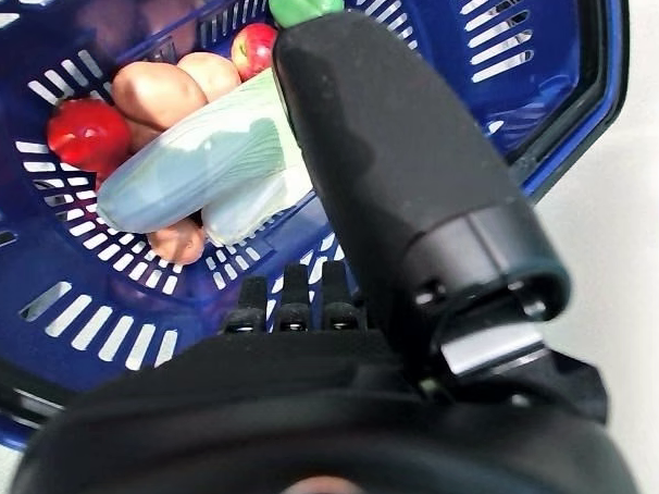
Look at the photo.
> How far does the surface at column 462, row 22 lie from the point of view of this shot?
29 centimeters
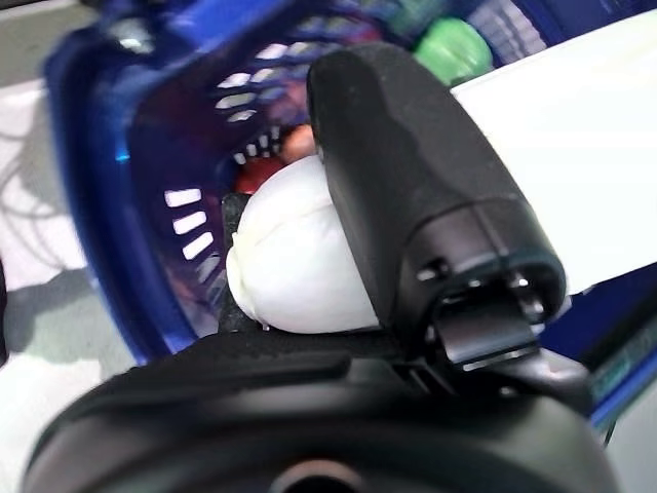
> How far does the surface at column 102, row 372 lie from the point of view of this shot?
43 centimeters
